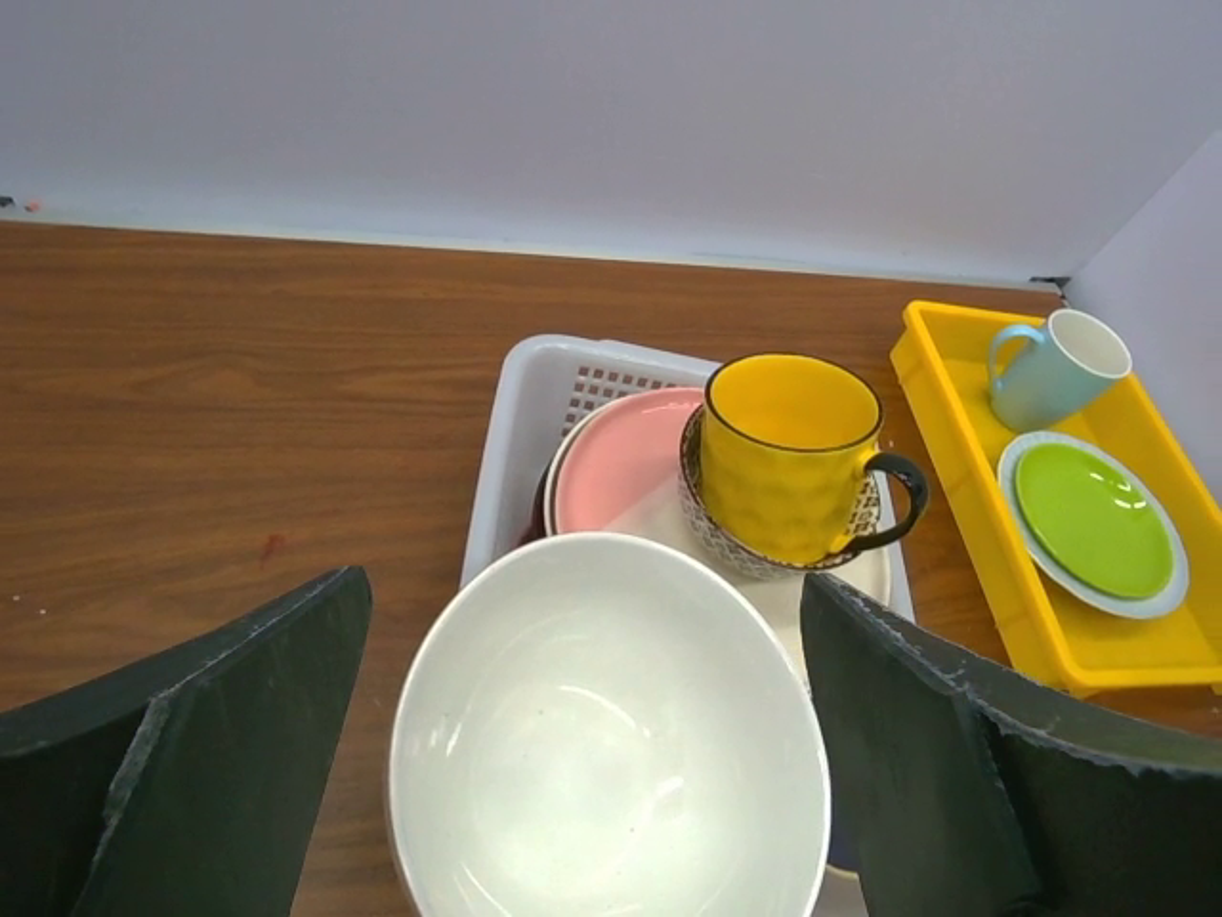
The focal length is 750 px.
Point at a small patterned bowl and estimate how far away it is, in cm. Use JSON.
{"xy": [718, 543], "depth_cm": 37.7}
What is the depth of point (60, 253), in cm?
56.3
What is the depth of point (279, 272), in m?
0.607
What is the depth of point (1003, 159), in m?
0.763
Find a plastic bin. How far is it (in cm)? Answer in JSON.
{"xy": [1062, 644], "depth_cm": 52.0}
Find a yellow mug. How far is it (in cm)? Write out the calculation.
Pixel: (791, 425)
Opposite edges: (701, 459), (905, 459)
Apparent size = 905 - 701 = 204 px
Physical size: about 9.7 cm
Depth = focal length * physical size / apparent size = 750 * 9.7 / 204 = 35.7 cm
